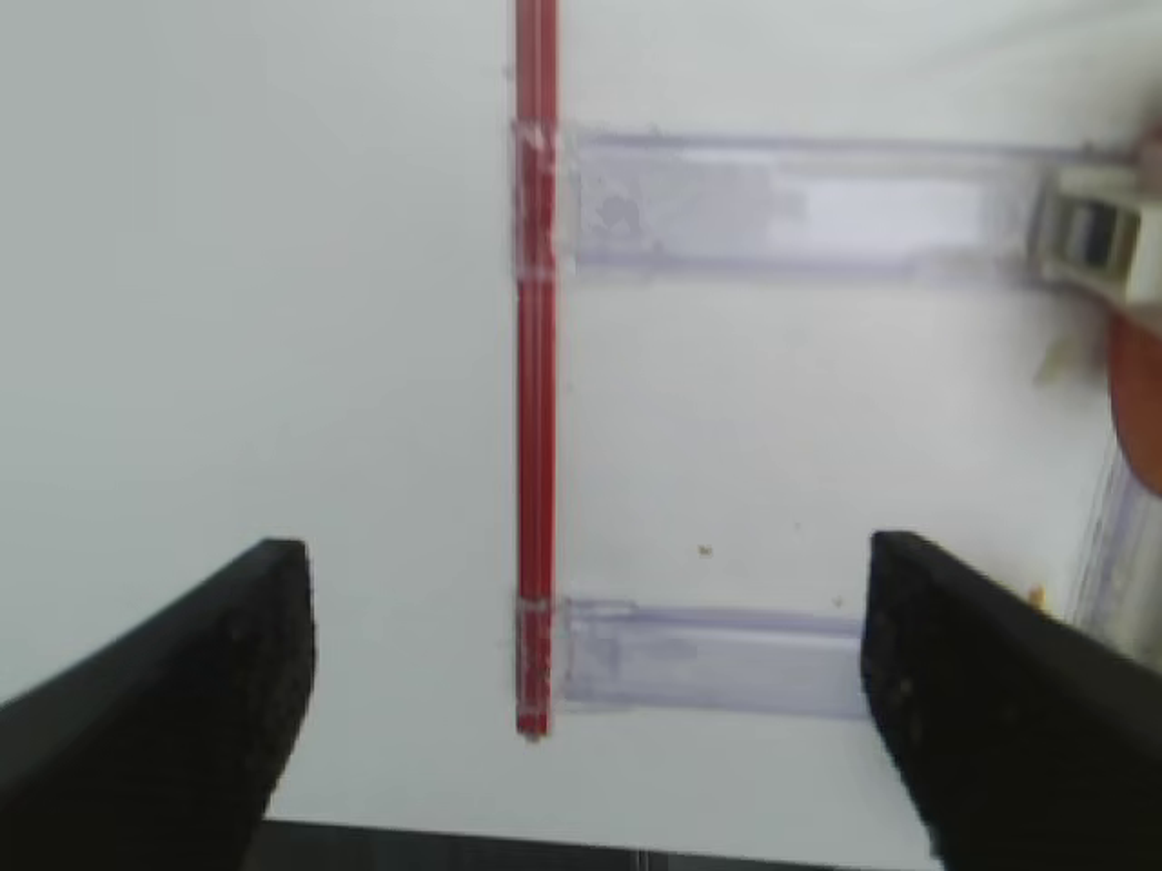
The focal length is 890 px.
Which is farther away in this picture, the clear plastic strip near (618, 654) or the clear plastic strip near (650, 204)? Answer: clear plastic strip near (618, 654)
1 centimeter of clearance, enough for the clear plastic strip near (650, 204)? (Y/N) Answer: N
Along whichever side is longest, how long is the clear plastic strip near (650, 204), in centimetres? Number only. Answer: 12.1
